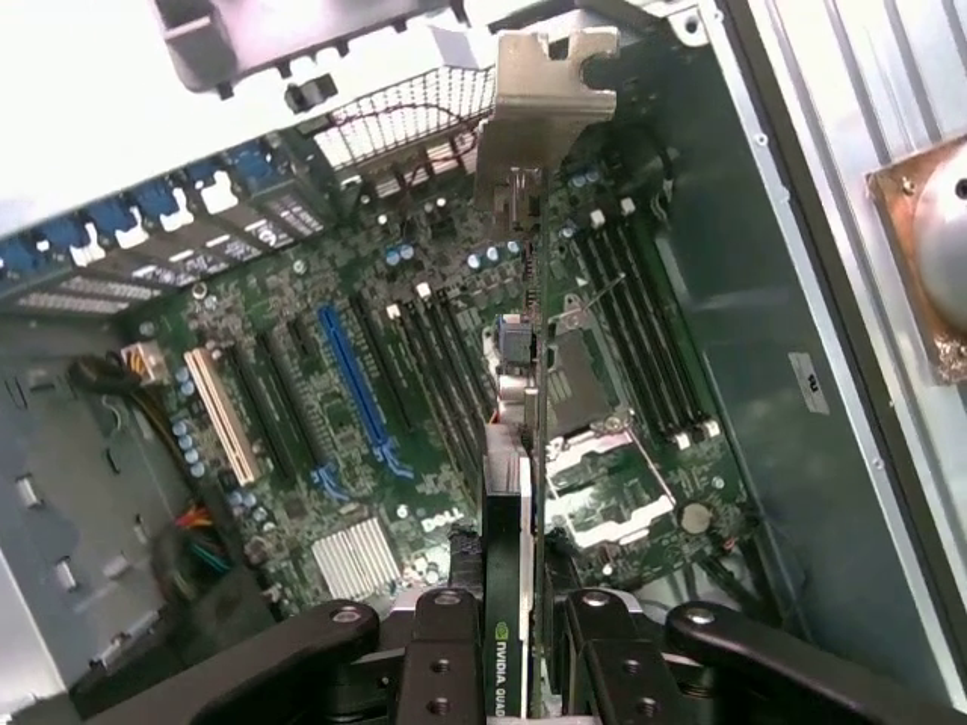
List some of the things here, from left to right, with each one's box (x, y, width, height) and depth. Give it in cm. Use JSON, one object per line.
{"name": "green motherboard", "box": [128, 172, 618, 443], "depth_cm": 36.7}
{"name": "copper metal plate", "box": [867, 137, 100, 247], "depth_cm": 40.4}

